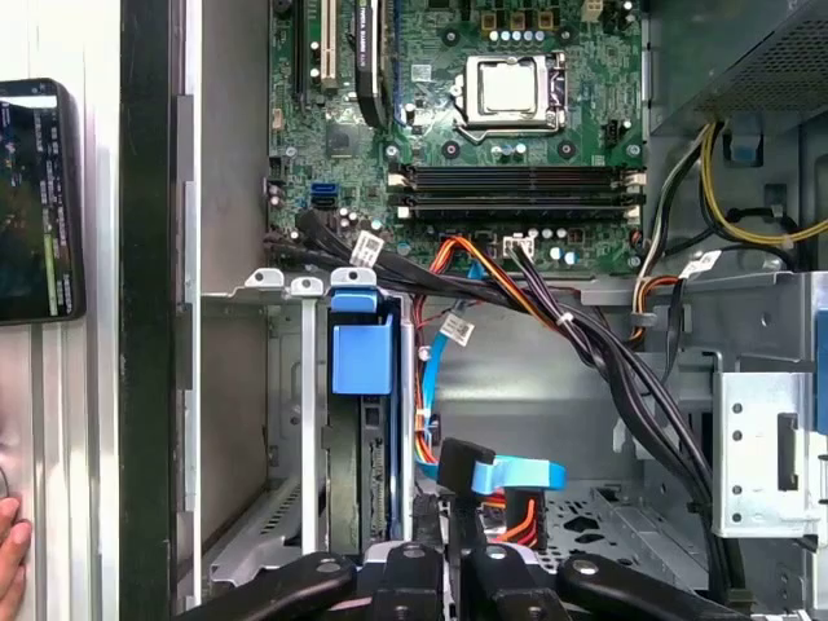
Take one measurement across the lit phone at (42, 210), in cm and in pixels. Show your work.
Real size ~ 16.4 cm
Edges: (42, 79), (42, 320)
Size in the image = 320 - 79 = 241 px
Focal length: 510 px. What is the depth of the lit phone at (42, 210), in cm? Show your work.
Depth = focal length * real size / size in the image = 510 * 16.4 / 241 = 34.7 cm
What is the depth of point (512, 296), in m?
0.280
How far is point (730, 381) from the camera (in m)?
0.185
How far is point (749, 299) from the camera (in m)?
0.221
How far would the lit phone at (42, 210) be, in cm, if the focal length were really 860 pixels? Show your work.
Depth = focal length * real size / size in the image = 860 * 16.4 / 241 = 58.5 cm
